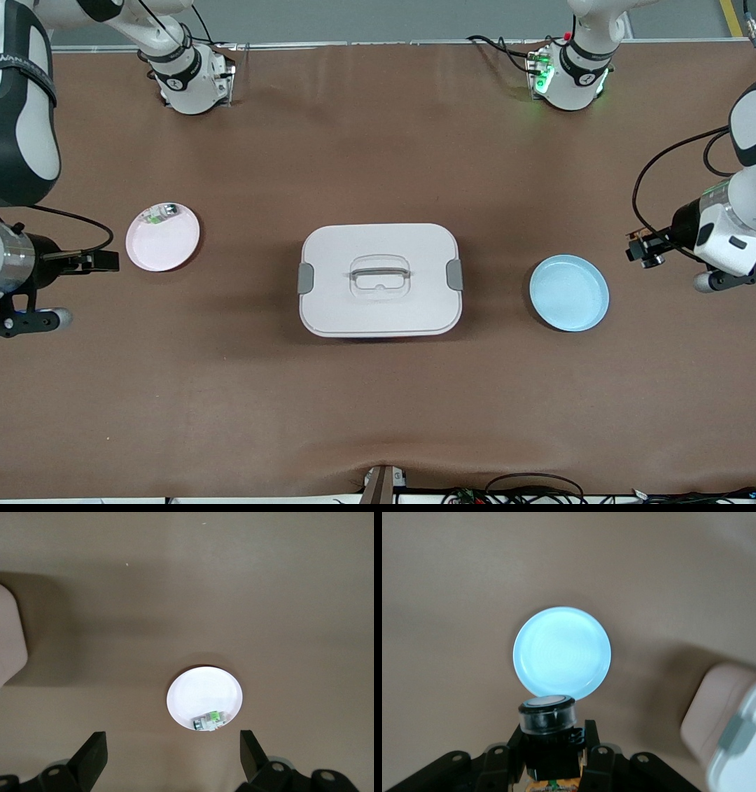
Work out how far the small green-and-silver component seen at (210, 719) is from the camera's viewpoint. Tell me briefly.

The distance from the camera to the small green-and-silver component seen at (210, 719) is 560 mm.

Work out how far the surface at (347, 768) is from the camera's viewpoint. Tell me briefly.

The distance from the camera to the surface at (347, 768) is 688 mm.

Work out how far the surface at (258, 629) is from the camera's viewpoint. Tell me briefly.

The distance from the camera to the surface at (258, 629) is 509 mm.

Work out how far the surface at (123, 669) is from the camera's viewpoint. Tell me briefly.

The distance from the camera to the surface at (123, 669) is 533 mm.

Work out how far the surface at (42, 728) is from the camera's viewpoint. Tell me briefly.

The distance from the camera to the surface at (42, 728) is 587 mm.

